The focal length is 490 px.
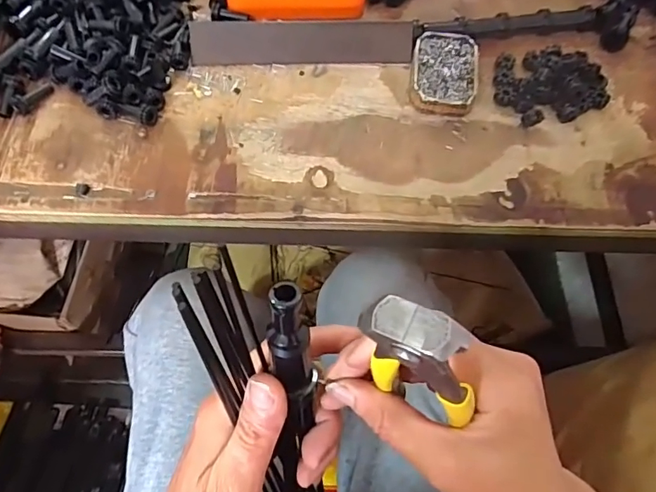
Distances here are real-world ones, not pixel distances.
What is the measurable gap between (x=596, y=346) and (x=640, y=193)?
0.664 meters

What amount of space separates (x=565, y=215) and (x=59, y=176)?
44.2cm

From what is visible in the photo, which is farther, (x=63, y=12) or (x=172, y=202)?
(x=63, y=12)

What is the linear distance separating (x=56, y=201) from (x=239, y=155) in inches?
6.33

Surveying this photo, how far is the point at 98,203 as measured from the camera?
412mm

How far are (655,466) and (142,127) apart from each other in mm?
618

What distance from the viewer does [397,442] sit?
0.227m

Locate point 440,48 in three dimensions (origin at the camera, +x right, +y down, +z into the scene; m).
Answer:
(0.110, -0.194, 0.480)

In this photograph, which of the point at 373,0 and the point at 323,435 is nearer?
the point at 323,435

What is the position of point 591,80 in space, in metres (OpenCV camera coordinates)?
(0.253, -0.159, 0.472)

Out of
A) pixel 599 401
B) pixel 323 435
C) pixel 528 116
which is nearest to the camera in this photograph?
pixel 323 435

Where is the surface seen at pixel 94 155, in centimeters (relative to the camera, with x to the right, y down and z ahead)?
(-20.8, -8.0, 43.0)

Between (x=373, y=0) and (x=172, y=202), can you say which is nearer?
(x=172, y=202)

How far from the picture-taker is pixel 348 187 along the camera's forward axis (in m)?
0.431

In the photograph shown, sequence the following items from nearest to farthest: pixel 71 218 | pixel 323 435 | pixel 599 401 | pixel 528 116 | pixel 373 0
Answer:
1. pixel 323 435
2. pixel 71 218
3. pixel 528 116
4. pixel 373 0
5. pixel 599 401

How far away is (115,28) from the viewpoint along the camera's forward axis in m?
0.462

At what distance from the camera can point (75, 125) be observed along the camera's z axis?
0.442m

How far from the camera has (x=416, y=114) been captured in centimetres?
46.7

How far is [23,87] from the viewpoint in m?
0.451

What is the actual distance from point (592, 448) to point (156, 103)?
2.059 feet

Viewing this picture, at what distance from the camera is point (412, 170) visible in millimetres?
443

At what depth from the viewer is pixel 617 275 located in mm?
975

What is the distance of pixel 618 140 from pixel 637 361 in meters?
0.307
